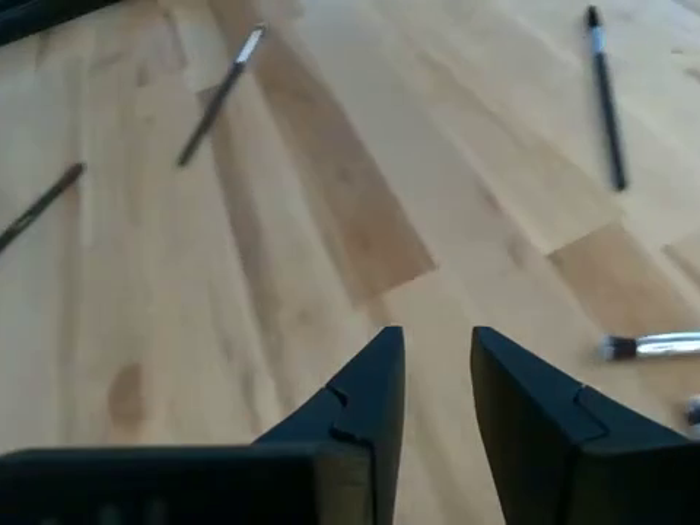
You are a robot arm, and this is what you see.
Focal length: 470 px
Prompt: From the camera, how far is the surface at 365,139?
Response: I'd estimate 0.281 meters.

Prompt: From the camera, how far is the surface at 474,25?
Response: I'd estimate 0.321 meters.

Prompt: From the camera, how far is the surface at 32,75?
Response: I'd estimate 0.444 meters.

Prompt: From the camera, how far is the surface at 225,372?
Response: I'd estimate 0.214 meters.

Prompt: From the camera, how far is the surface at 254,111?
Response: I'd estimate 0.326 meters.

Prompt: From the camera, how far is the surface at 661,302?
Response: I'd estimate 0.176 meters.

